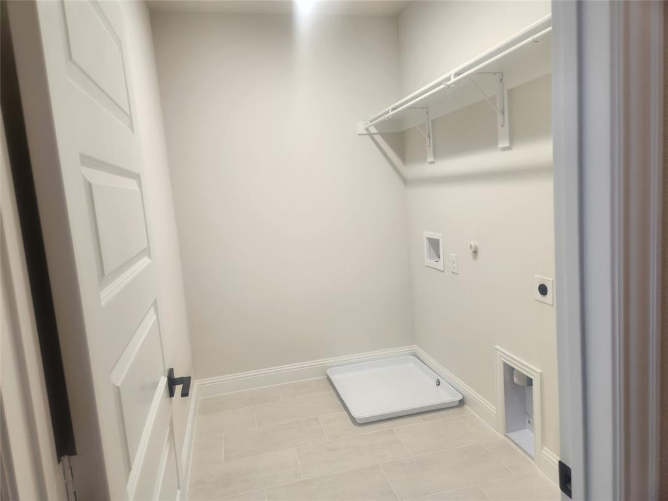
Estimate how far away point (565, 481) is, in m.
0.807
